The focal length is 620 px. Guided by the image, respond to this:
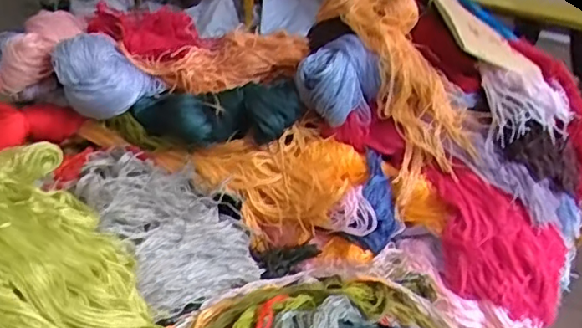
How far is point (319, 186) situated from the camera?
70.4 centimetres

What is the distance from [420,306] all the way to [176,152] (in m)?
0.330

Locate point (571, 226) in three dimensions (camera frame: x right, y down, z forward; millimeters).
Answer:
(384, 85, 841)

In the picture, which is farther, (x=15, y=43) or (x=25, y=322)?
(x=15, y=43)

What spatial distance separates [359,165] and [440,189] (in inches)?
3.90

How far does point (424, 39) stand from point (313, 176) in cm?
23.6

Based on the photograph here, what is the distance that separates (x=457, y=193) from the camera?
0.710m

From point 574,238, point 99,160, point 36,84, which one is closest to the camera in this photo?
point 99,160

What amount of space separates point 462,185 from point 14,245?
478mm

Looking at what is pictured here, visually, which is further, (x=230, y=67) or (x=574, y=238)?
(x=574, y=238)

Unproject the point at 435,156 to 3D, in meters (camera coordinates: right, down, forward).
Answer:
(0.170, -0.009, 0.727)

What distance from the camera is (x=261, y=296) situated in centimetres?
57.8

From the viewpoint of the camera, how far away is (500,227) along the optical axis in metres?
0.683

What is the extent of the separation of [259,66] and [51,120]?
0.261m

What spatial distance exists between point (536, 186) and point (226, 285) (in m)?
0.383

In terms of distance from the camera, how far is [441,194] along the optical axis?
0.711m

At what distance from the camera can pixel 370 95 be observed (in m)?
0.733

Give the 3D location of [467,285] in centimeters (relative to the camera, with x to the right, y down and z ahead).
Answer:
(18.7, 12.9, 65.0)

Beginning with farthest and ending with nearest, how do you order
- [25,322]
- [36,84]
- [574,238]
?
[574,238] > [36,84] > [25,322]

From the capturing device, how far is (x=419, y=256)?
2.251 feet

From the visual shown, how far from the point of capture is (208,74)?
756 millimetres

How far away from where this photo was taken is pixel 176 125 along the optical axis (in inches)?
27.78
